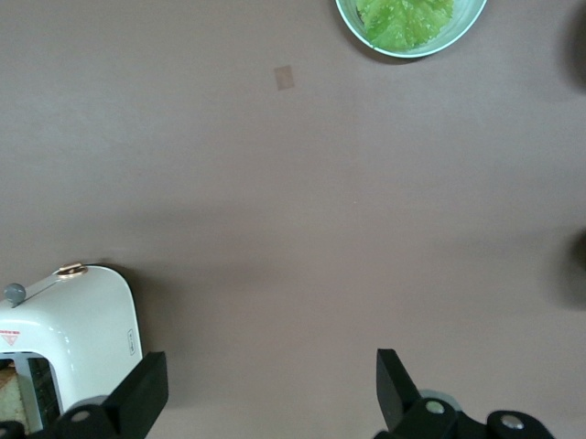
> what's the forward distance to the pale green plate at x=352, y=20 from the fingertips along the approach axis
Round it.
31 centimeters
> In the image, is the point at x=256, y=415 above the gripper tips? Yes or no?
no
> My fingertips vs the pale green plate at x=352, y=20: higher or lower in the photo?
lower
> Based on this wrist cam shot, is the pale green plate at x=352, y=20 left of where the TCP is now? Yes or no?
no
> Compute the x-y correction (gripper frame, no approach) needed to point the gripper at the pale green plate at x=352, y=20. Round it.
right by 8 centimeters, then up by 30 centimeters
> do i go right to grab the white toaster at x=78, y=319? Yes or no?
no
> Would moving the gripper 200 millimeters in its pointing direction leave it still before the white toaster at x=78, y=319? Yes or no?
yes
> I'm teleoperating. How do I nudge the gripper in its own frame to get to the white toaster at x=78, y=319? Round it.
left by 26 centimeters, then down by 8 centimeters, then forward by 27 centimeters
